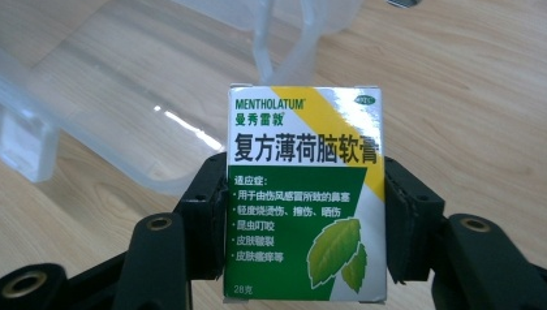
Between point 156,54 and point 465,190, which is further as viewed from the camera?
point 156,54

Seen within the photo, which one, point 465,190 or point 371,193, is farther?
point 465,190

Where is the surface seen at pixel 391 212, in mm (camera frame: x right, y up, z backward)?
(33, -16, -79)

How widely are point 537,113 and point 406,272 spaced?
303 millimetres

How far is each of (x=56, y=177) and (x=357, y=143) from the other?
0.309m

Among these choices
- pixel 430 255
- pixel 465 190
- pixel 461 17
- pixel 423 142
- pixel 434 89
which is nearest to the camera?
pixel 430 255

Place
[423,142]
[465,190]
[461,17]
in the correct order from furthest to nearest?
1. [461,17]
2. [423,142]
3. [465,190]

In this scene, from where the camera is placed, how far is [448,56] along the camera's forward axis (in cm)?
30.3

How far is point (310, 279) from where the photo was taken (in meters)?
0.080

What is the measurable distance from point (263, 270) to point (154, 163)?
0.227 meters

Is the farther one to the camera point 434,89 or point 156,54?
point 156,54

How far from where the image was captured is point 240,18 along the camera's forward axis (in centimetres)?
34.4

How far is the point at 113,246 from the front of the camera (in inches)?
9.72

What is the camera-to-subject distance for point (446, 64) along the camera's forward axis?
0.299 m

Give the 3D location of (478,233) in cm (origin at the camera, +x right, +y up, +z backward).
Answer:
(4.6, -1.8, -6.3)

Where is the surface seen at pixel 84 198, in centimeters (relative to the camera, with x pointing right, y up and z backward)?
(-18.0, -4.1, -26.7)

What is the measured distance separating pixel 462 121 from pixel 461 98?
0.027 meters

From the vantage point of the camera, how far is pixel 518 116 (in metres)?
0.270

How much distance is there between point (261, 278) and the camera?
0.262ft

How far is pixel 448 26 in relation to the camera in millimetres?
320

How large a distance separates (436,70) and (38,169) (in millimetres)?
370

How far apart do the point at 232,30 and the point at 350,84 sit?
0.155 metres

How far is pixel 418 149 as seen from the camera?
0.263m
